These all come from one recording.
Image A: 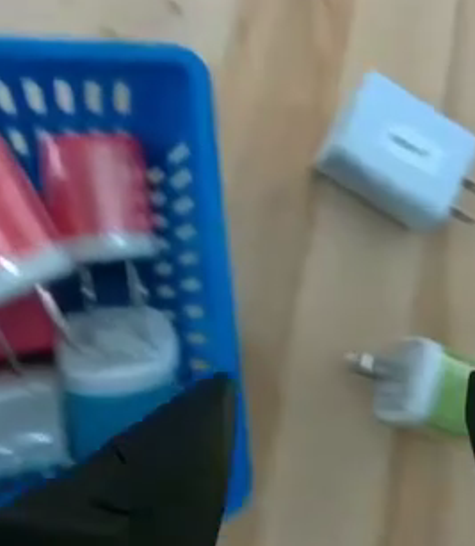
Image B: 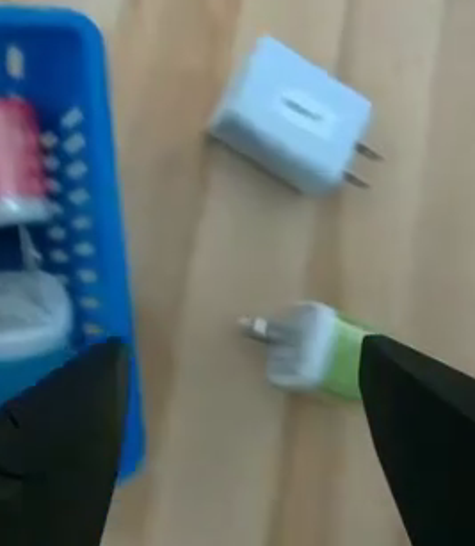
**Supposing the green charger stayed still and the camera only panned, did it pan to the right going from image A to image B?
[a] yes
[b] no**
a

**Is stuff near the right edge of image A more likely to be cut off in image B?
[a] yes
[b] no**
b

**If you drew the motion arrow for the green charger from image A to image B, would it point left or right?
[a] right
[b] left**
b

